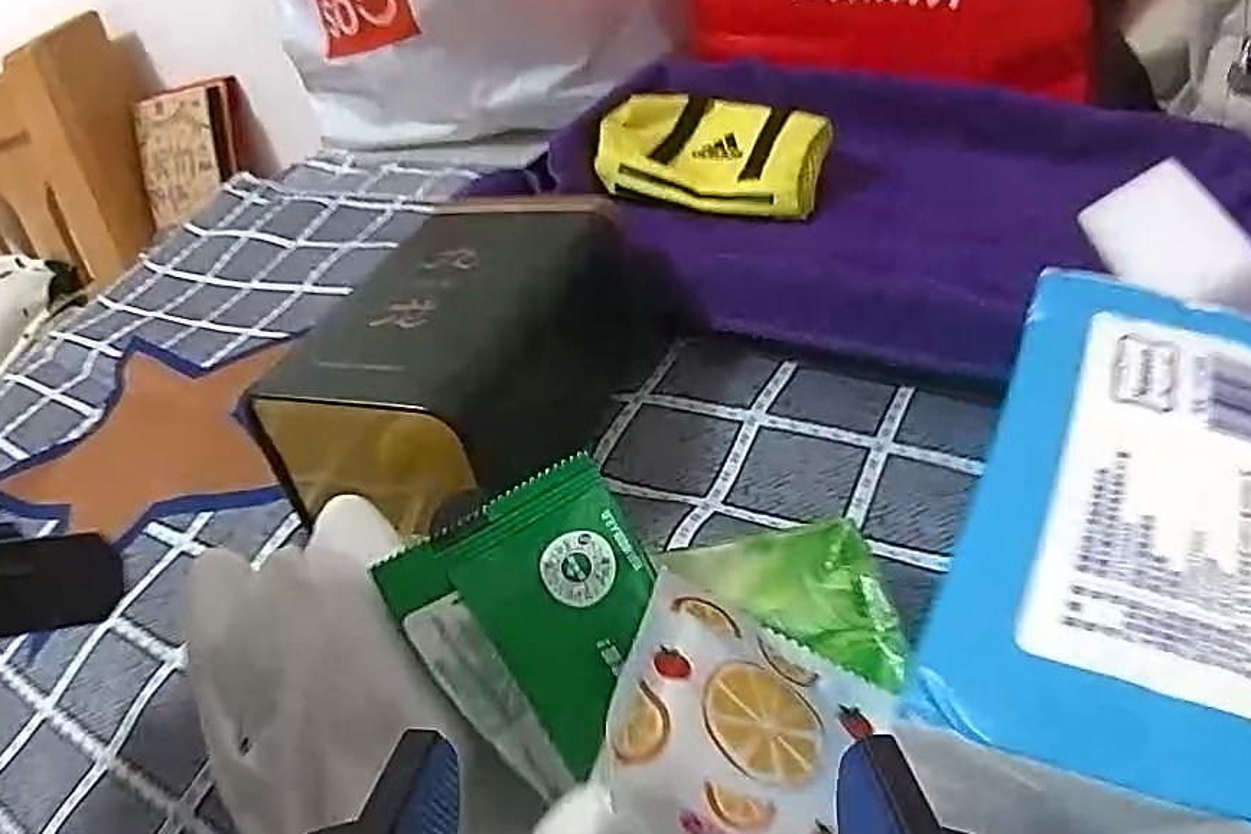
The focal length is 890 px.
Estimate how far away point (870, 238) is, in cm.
34.8
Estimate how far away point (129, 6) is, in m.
0.728
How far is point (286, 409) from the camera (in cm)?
23.4
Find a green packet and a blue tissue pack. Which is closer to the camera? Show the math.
Green packet: at (523, 609), depth ≈ 17.8 cm
Blue tissue pack: at (1139, 609), depth ≈ 14.9 cm
Comparison: 14.9 < 17.8
Closer: blue tissue pack
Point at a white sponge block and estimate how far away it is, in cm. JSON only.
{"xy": [1163, 237], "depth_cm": 26.5}
